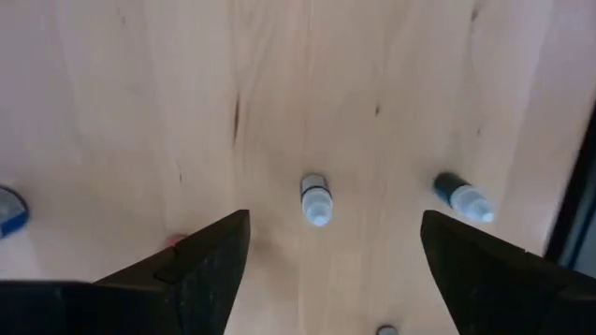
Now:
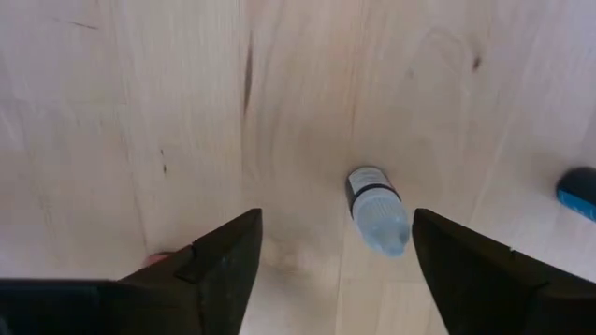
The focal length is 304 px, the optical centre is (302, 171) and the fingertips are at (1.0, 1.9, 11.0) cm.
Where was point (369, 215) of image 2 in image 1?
[311, 204]
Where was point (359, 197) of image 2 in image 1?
[306, 193]
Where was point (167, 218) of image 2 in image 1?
[181, 211]
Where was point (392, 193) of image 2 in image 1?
[325, 191]
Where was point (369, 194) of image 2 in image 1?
[311, 191]
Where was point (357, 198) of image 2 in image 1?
[305, 194]
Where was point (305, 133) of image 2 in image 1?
[274, 152]
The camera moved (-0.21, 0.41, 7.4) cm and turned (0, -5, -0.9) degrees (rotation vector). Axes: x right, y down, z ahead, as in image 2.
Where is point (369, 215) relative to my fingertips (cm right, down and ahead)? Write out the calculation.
In image 1: (311, 204)
Lens distortion: small
With the camera's turn undone = (311, 204) rotated by (0, 5, 0.9) degrees = (337, 205)
Disparity in x = 337 - 369 = -32 px
Pixels from centre = 337 - 302 = 35 px
Depth = (focal length × move right - pixels from centre × move ahead) / disparity = (304 × (-0.21) - 35 × 7.4) / (-32) = (-63.84 - 259) / (-32) = -322.84 / (-32) = 10.1 cm
Right of the camera = (x - centre x) × depth / focal length = (369 - 302) × 10.1 / 304 = 2.2 cm
Down from the camera = (y - centre y) × depth / focal length = (215 - 171) × 10.1 / 304 = 1.5 cm
From the fingertips = (right, down, depth) - fingertips = (2.2, 1.5, 10.1) - (1.0, 1.9, 11.0) = (1.2, -0.4, -0.9) cm
Between the fingers? yes
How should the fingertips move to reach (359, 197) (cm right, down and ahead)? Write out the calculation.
In image 1: (306, 193)
Lens distortion: small
With the camera's turn undone = (306, 193) rotated by (0, 5, 0.9) degrees = (332, 193)
Disparity in x = 332 - 359 = -27 px
Pixels from centre = 332 - 302 = 30 px
Depth = (focal length × move right - pixels from centre × move ahead) / disparity = (304 × (-0.21) - 30 × 7.4) / (-27) = (-63.84 - 222) / (-27) = -285.84 / (-27) = 10.6 cm
Right of the camera = (x - centre x) × depth / focal length = (359 - 302) × 10.6 / 304 = 2.0 cm
Down from the camera = (y - centre y) × depth / focal length = (197 - 171) × 10.6 / 304 = 0.9 cm
From the fingertips = (right, down, depth) - fingertips = (2.0, 0.9, 10.6) - (1.0, 1.9, 11.0) = (1.0, -1.0, -0.4) cm
Between the fingers? maybe
